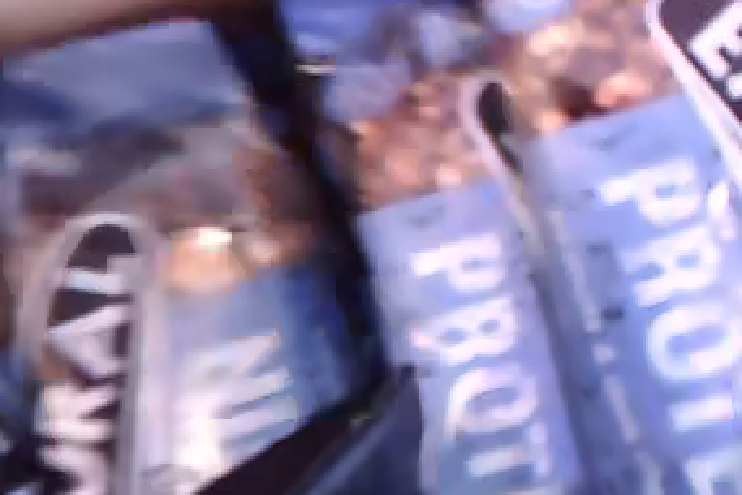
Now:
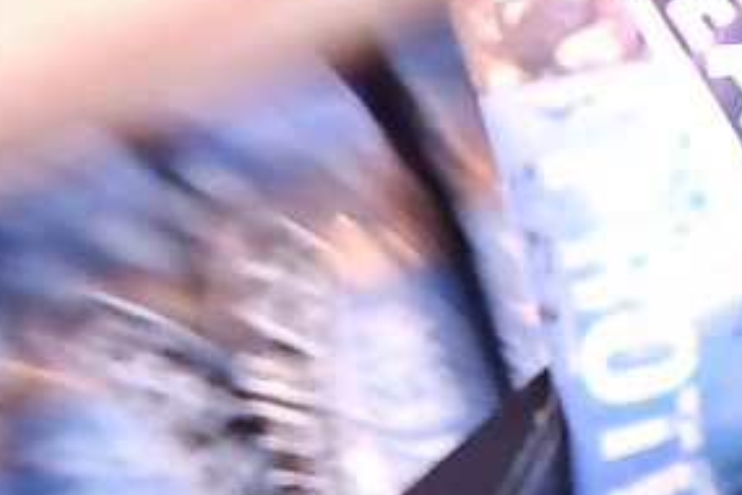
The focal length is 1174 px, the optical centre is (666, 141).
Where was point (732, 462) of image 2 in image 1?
moved
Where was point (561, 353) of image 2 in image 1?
moved
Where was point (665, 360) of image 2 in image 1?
moved
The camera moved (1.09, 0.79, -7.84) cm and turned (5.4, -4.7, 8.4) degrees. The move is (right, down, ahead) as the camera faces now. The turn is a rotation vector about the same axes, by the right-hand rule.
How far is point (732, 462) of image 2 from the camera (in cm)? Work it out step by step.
In image 1: it moved, so can't triangulate
Estimated depth: about 11.5 cm
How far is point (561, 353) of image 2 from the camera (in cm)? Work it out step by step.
In image 1: it moved, so can't triangulate
Estimated depth: about 11.6 cm
